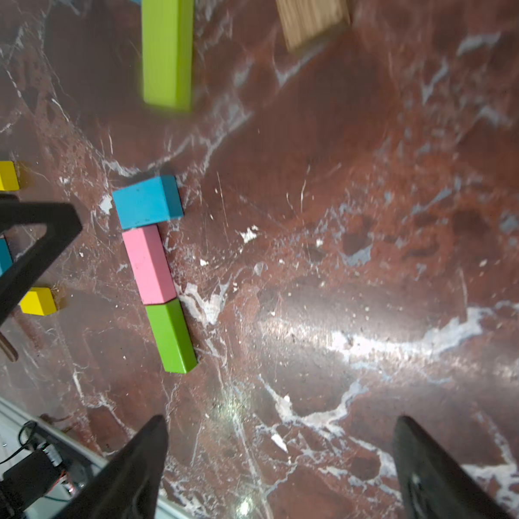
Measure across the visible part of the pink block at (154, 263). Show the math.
Physical span: about 3.1 cm
Edges: (133, 270), (166, 260)
Apparent span = sqrt((166 - 133)^2 + (270 - 260)^2) = 34 px
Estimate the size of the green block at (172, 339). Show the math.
Physical span: about 6.0 cm
Edges: (162, 304), (182, 373)
Apparent span = sqrt((182 - 162)^2 + (373 - 304)^2) = 72 px
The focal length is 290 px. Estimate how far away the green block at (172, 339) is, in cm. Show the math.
Distance from the camera = focal length * physical span / apparent span = 290 * 6.0 / 72 = 24.2 cm
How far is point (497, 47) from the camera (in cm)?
12.1
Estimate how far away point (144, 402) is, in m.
0.327
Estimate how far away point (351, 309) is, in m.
0.181
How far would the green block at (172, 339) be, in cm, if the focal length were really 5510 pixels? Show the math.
Distance from the camera = focal length * physical span / apparent span = 5510 * 6.0 / 72 = 459.2 cm
